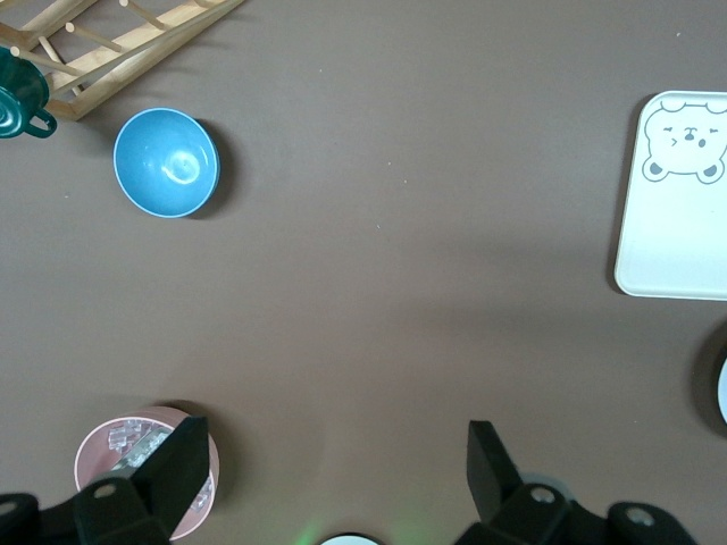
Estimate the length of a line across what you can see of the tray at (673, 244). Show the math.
True size: about 27.1 cm
Opposite edges: (670, 91), (670, 296)
Size in pixels = 296 - 91 = 205 px
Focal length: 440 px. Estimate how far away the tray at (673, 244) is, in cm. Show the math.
Depth = focal length * true size / size in pixels = 440 * 27.1 / 205 = 58.2 cm
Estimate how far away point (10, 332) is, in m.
0.670
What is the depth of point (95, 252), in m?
0.639
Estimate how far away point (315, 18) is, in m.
0.562
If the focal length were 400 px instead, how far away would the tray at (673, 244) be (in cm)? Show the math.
Depth = focal length * true size / size in pixels = 400 * 27.1 / 205 = 52.9 cm
